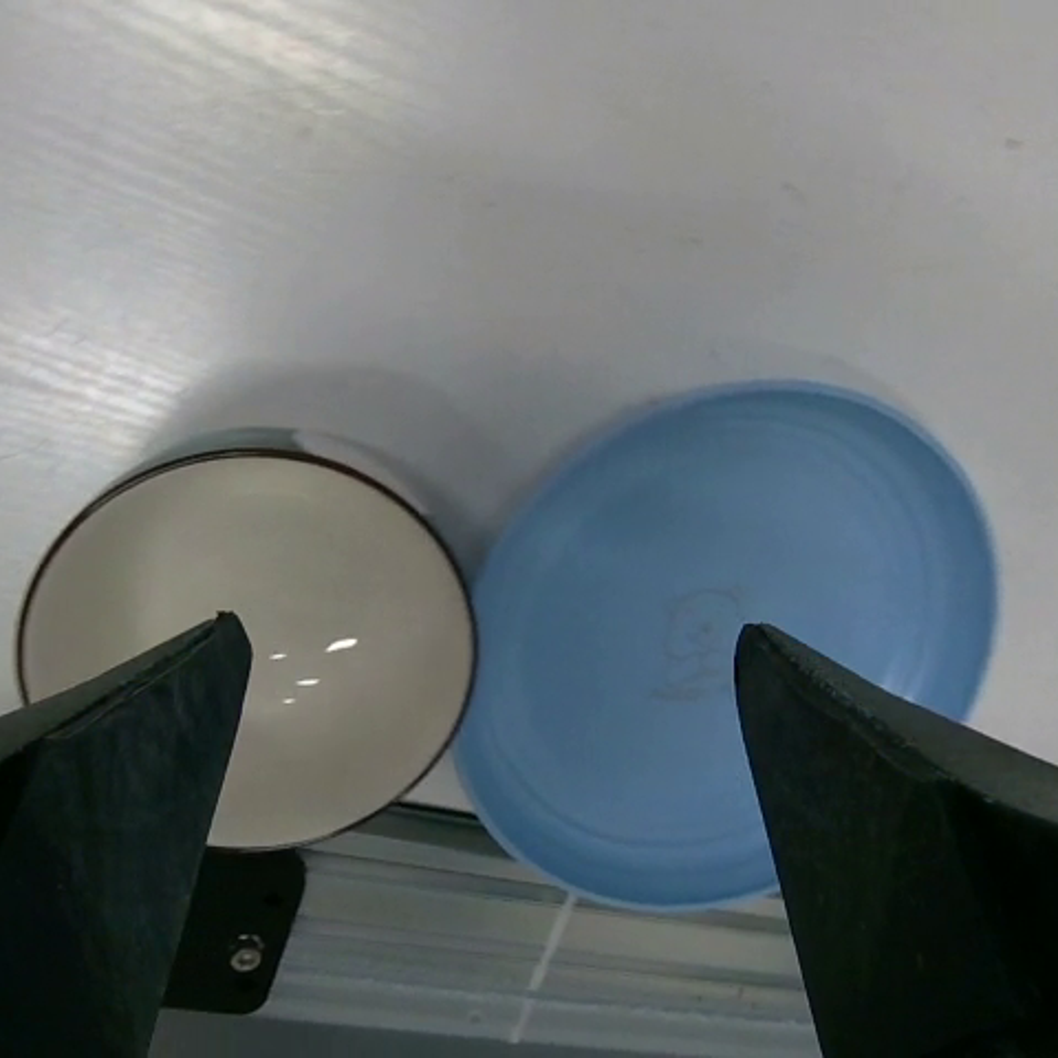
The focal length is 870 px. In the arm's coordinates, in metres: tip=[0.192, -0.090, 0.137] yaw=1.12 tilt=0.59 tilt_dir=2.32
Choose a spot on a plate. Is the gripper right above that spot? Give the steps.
Plate: at (792, 505)
Going straight down, the gripper lands at: (433, 512)
Error right in the picture ≈ 0.131 m
Error up in the picture ≈ -0.022 m
Picture right, in the arm's axes = (cos(yaw), sin(yaw)) = (cos(1.12), sin(1.12)) = (0.436, 0.900)
Picture up, in the arm's axes = (-sin(yaw), cos(yaw)) = (-0.900, 0.436)
Move = error right * picture right + error up * picture up = 0.131 * (0.436, 0.900) + (-0.022) * (-0.900, 0.436) = (0.077, 0.108) m
New position = tip + move = (0.192, -0.090) + (0.077, 0.108) = (0.269, 0.018) m
Distance to move = sqrt(0.077^2 + 0.108^2) = 0.133 m
Lined up (within 0.02 m)? 0.133 >= 0.02, so no
